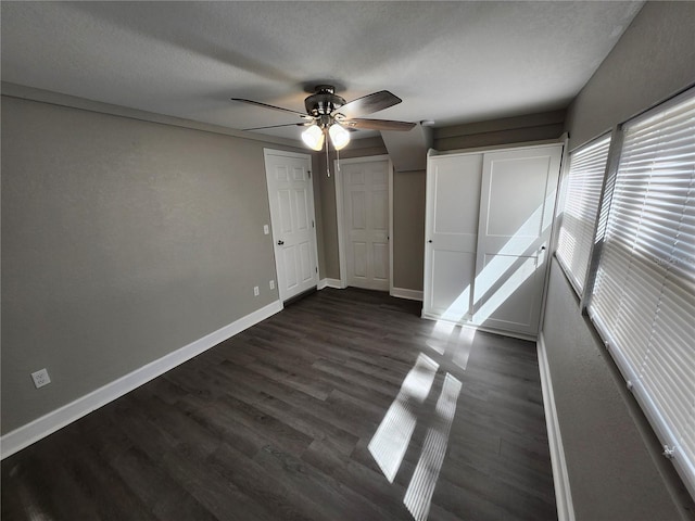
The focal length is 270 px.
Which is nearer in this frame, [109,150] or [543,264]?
[109,150]

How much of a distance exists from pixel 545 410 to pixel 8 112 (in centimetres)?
395

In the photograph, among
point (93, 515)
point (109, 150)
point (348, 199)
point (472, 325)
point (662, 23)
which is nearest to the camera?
point (662, 23)

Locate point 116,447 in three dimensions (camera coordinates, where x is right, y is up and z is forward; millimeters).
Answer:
(-1512, -1227, 1776)

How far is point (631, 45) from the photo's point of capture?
1163 millimetres

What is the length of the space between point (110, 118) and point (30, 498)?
2.45 meters

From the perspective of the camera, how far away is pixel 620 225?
1099 millimetres

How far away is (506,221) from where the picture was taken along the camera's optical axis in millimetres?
2684

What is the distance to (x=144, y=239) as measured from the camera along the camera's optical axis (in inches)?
91.7

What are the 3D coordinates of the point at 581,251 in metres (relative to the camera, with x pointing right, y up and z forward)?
(1.42, 0.06, 1.64)

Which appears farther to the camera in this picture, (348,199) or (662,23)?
(348,199)

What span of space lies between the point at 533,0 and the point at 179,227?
112 inches

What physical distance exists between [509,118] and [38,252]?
4.12 meters

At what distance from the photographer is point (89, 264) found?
203cm

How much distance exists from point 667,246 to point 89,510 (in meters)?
2.71

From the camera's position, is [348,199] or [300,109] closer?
[300,109]

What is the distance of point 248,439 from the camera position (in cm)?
180

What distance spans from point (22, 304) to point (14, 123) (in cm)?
114

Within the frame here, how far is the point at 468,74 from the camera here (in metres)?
1.71

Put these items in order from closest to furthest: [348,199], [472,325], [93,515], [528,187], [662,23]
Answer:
[662,23] → [93,515] → [528,187] → [472,325] → [348,199]

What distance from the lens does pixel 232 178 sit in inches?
118

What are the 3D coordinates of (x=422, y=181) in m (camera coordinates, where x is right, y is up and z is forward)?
(0.99, 1.03, 3.56)

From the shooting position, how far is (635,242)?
0.95 meters
